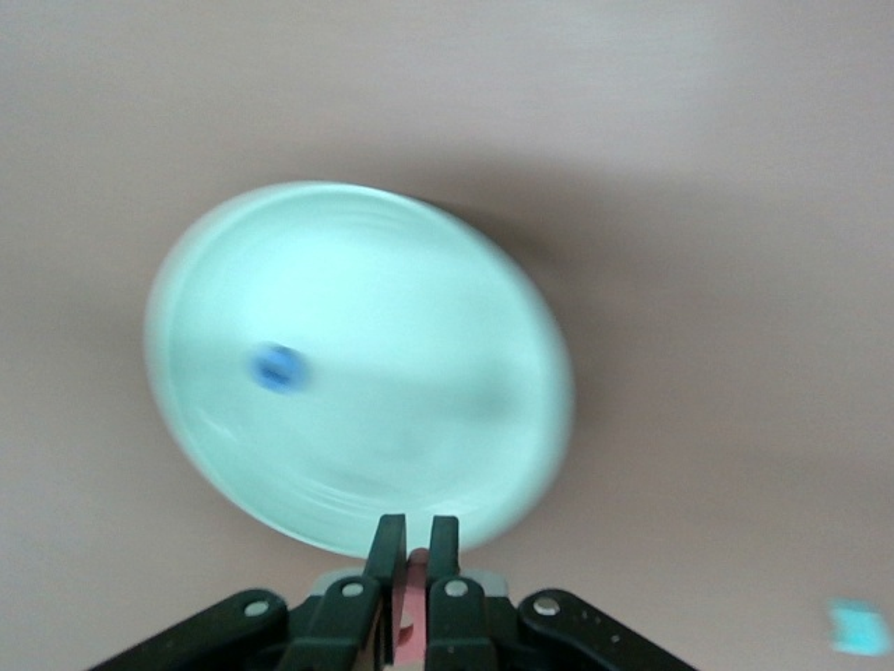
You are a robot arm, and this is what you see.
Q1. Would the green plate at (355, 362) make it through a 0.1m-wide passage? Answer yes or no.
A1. No

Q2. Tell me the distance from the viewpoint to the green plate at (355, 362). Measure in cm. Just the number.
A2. 27.7

